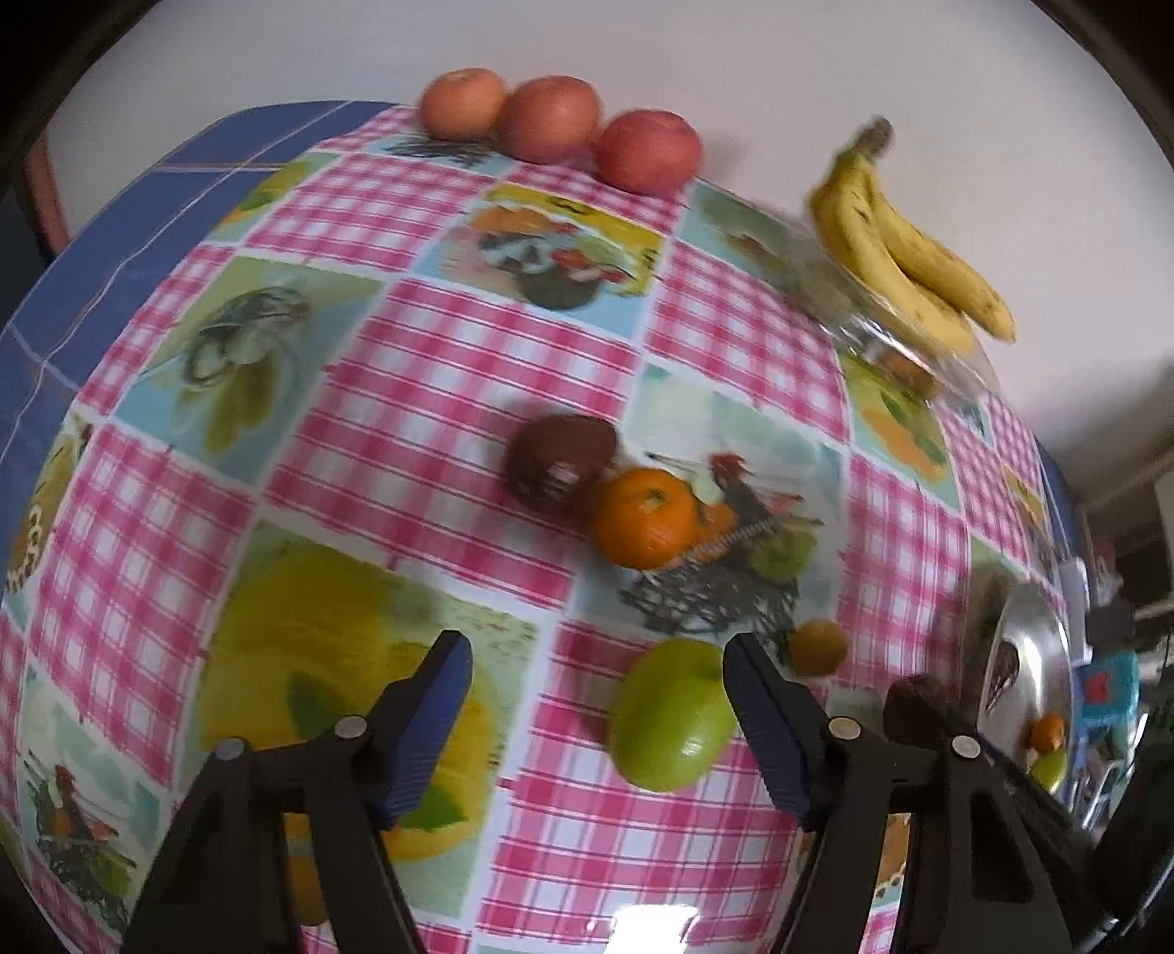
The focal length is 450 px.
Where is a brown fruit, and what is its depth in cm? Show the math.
Location: (560, 455)
Endpoints: (537, 510), (575, 414)
Span in pixels = √((575 − 537)² + (510 − 414)²) = 103 px
Physical span ≈ 3.4 cm
Distance from the camera = focal length × physical span ÷ span in pixels = 450 × 3.4 ÷ 103 = 14.9 cm
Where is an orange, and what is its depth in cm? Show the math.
Location: (646, 514)
Endpoints: (594, 522), (697, 515)
Span in pixels = √((697 − 594)² + (522 − 515)²) = 103 px
Physical span ≈ 3.5 cm
Distance from the camera = focal length × physical span ÷ span in pixels = 450 × 3.5 ÷ 103 = 15.3 cm
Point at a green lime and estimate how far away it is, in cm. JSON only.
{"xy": [670, 726], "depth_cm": 11.5}
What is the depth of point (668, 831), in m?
0.132
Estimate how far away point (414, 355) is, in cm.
16.9
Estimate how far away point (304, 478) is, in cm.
14.1
